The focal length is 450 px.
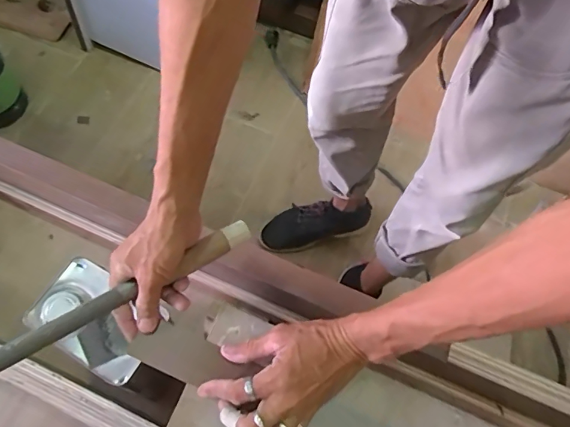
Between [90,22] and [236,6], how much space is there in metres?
0.988

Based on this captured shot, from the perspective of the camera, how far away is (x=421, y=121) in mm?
1221

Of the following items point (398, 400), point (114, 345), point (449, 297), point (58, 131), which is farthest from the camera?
point (58, 131)

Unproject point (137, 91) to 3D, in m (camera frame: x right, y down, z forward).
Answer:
(-0.404, -0.335, 1.209)

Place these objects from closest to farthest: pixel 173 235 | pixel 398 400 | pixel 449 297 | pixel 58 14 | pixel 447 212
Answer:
pixel 449 297
pixel 173 235
pixel 398 400
pixel 447 212
pixel 58 14

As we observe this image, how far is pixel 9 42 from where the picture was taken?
1216 millimetres

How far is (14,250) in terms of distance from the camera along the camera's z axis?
2.687 feet

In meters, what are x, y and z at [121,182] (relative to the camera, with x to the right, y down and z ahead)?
(-0.401, -0.075, 1.079)

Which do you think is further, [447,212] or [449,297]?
[447,212]

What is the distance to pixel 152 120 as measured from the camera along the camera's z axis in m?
1.175

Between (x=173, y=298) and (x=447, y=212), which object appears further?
(x=447, y=212)

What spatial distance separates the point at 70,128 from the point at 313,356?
100.8 centimetres

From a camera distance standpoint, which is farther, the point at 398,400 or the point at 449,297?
the point at 398,400

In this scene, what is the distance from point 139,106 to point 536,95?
3.217 ft

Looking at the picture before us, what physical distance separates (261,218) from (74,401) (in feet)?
1.999

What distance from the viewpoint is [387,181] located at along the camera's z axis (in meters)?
1.195

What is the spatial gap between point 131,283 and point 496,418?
0.635 m

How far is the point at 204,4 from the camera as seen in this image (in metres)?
0.328

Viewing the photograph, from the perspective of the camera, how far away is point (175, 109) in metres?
0.364

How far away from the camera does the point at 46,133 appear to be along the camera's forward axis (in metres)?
1.130

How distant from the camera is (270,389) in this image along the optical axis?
0.391 metres

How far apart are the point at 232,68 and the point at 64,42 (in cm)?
112.8

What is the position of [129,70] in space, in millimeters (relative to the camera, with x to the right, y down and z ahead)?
(-438, -401, 1239)
